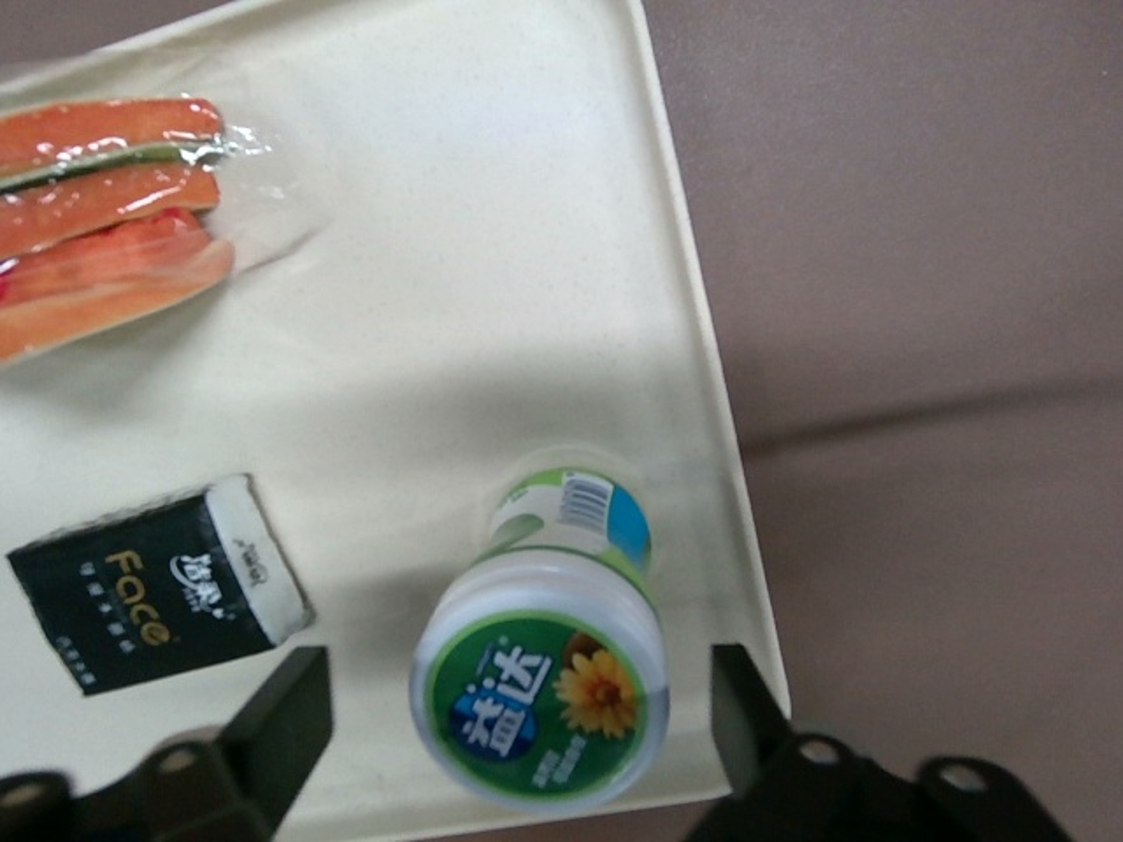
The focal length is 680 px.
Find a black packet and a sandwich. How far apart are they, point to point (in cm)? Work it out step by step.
Black packet: pixel (158, 607), depth ≈ 20.4 cm
Sandwich: pixel (109, 220), depth ≈ 16.4 cm
Gap in the image plane ≈ 10.7 cm
Depth gap = 20.4 - 16.4 = 4.0 cm
Straight-line distance = √(gap in the image plane² + depth gap²) = √(10.7² + 4.0²) = 11.4 cm
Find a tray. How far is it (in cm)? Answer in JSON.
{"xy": [493, 353], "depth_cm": 20.3}
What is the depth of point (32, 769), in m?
0.259
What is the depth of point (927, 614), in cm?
21.4
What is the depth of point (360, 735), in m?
0.241
